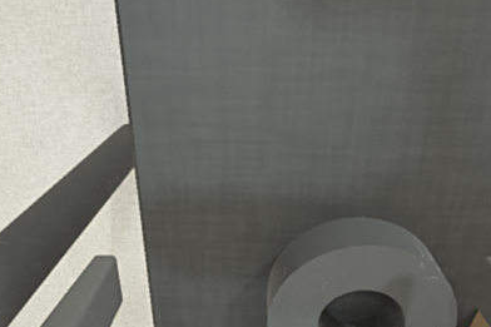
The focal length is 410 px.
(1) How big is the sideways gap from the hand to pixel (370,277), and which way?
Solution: right by 2.6cm
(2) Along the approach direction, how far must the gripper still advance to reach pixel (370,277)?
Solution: 1.9cm
